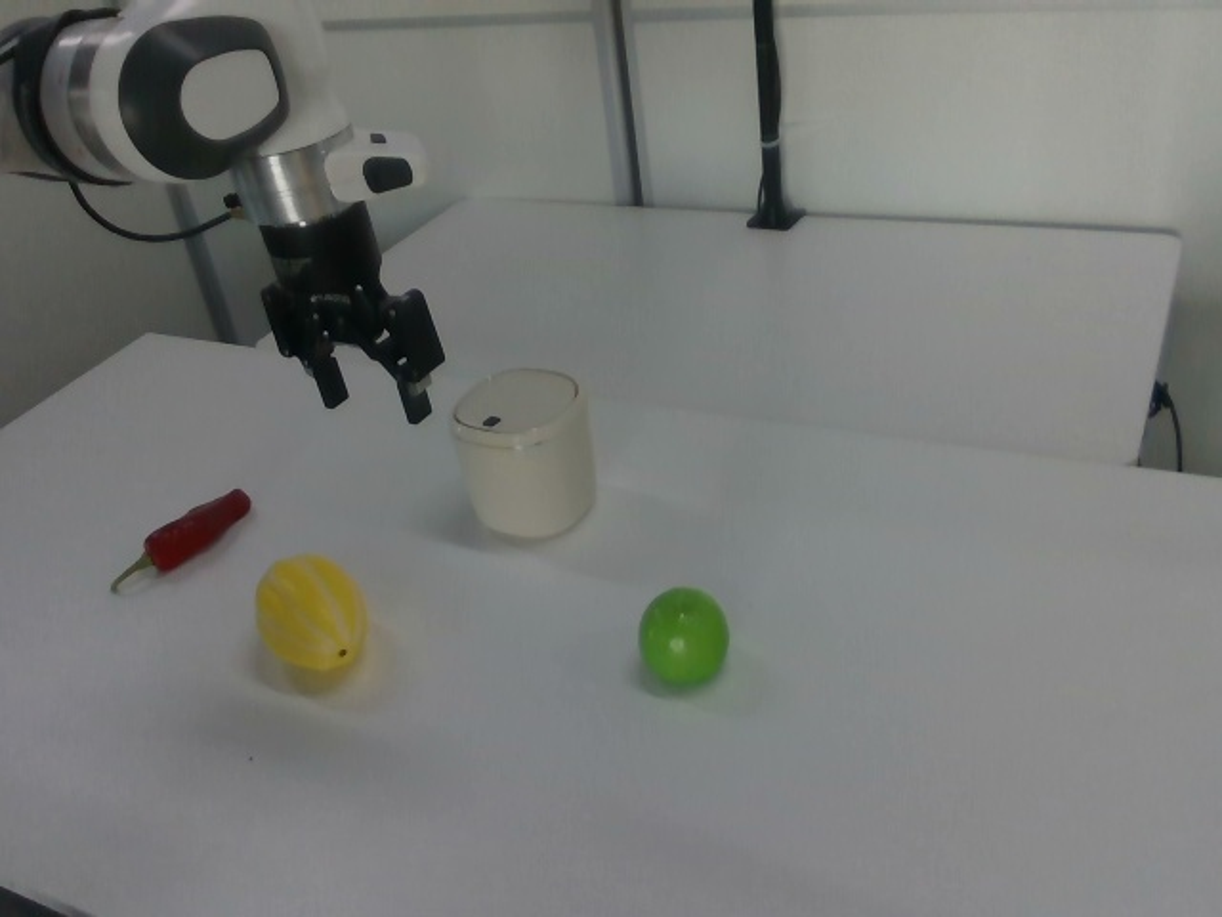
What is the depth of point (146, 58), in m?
0.64
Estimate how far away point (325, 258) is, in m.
0.80
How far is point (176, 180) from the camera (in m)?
0.69
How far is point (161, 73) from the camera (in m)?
0.65
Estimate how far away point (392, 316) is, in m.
0.81
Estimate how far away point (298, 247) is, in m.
0.79
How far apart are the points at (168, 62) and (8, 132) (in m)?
0.13
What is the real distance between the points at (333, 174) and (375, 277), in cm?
8.5
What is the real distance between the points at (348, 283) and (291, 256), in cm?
4.2
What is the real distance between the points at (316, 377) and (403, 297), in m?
0.13
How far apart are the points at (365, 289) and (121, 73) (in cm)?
22.3
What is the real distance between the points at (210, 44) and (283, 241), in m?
0.15
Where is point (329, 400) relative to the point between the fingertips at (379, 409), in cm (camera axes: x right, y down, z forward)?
-4.1, -0.8, 1.1
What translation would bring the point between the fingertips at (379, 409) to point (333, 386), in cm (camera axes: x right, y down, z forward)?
-3.9, -1.9, 1.3
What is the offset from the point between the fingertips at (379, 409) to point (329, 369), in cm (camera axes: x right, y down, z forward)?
-4.0, -3.2, 0.6
